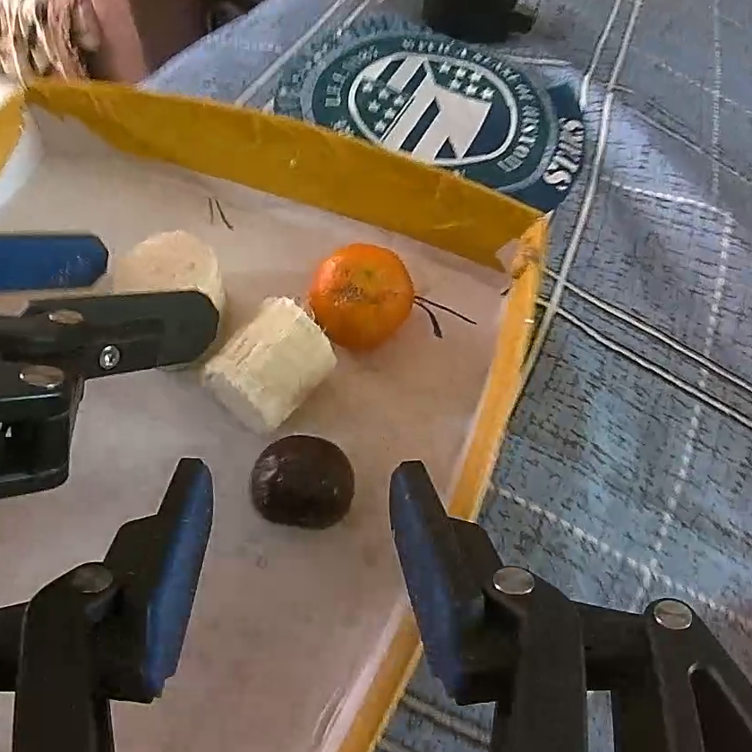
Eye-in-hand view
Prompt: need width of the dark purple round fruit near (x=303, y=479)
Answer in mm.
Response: 29 millimetres.

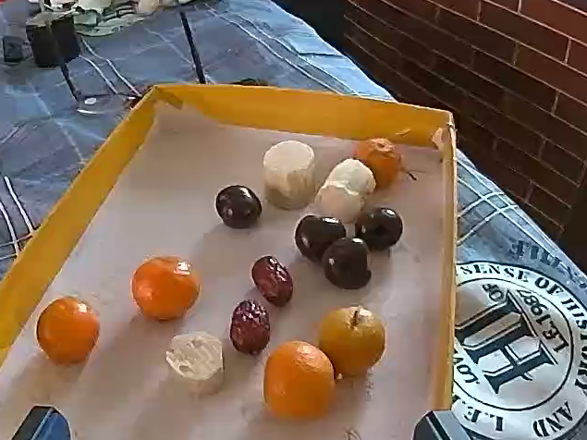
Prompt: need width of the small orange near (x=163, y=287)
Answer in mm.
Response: 36 millimetres.

